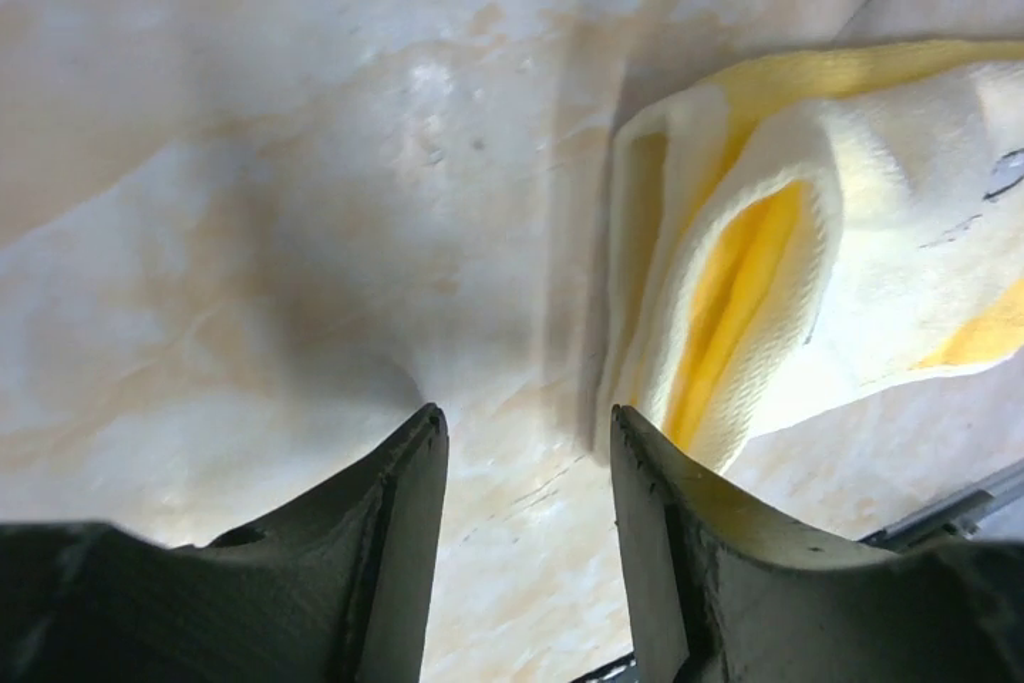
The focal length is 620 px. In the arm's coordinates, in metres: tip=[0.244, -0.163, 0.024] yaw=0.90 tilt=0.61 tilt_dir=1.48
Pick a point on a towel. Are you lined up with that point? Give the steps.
Towel: pixel (862, 191)
Where the gripper would land if lowered vertically: (495, 385)
Error right in the image ~ 0.078 m
Error up in the image ~ 0.049 m
Image right, in the arm's axes = (cos(yaw), sin(yaw)) = (cos(0.90), sin(0.90)) = (0.622, 0.783)
Image up, in the arm's axes = (-sin(yaw), cos(yaw)) = (-0.783, 0.622)
Move = error right * image right + error up * image up = 0.078 * (0.622, 0.783) + 0.049 * (-0.783, 0.622) = (0.010, 0.092) m
Target = tip + move = (0.244, -0.163) + (0.010, 0.092) = (0.254, -0.071) m
Length of the move = sqrt(0.010**2 + 0.092**2) = 0.093 m
Lined up (within 0.02 m)? 0.093 >= 0.02, so no
